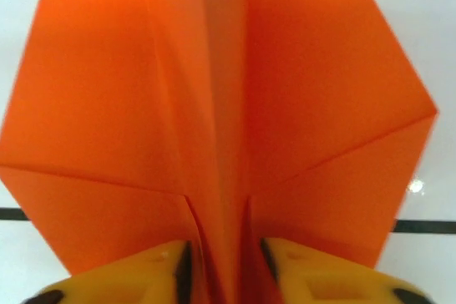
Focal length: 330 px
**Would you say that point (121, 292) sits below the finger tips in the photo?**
Yes.

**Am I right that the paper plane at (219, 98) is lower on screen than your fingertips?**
No.

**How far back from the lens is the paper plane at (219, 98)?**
It's about 0.088 m away.

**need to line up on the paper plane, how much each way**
It needs 0.002 m to the left and 0.042 m up.

